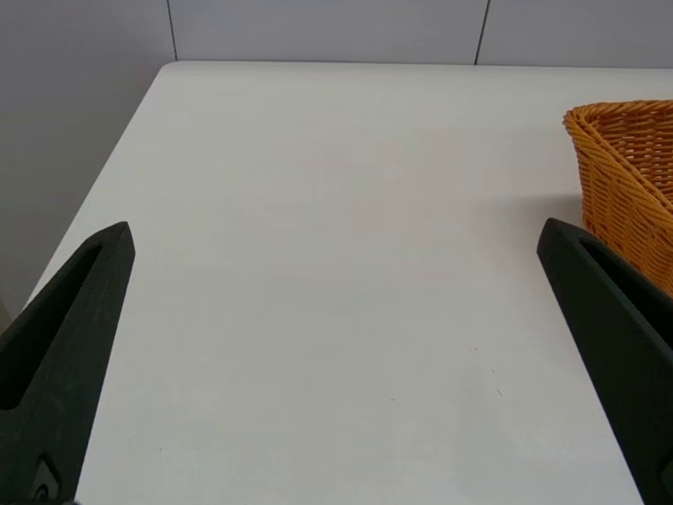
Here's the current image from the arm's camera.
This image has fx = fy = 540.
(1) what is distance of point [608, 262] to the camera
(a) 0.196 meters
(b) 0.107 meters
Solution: b
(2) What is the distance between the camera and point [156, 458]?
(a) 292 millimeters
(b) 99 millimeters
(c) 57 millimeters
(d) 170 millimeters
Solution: a
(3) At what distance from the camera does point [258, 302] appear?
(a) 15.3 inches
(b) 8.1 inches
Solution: a
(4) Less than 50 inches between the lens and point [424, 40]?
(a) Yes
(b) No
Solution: a
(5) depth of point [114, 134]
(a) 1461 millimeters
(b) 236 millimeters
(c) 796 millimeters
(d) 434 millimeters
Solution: c
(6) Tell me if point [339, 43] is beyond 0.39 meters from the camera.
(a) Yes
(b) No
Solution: a
